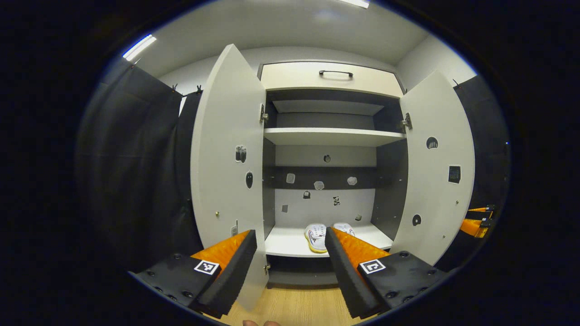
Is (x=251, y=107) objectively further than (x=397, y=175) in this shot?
No

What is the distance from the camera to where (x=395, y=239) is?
34.4cm

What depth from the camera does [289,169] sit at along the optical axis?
0.685 metres

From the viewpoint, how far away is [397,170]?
45.0 centimetres

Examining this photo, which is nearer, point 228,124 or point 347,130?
point 228,124

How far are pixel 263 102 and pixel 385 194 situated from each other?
633mm

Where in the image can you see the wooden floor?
(294, 308)

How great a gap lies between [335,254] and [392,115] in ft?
1.987

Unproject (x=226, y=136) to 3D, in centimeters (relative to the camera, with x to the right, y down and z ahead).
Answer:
(-10.5, -5.3, 22.1)

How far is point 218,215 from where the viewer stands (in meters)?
0.190

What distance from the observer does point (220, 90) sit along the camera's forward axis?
0.602 ft

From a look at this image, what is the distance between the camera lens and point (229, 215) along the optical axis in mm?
224

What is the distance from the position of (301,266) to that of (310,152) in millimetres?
581

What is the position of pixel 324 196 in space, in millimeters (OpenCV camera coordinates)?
(168, 175, 663)

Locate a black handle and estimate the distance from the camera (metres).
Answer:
[335, 73], 0.392 metres

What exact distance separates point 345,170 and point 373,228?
36.1 centimetres

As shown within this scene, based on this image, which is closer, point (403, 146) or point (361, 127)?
point (403, 146)

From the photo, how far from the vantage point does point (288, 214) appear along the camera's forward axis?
0.674 meters

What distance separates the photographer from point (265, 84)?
1.353 ft
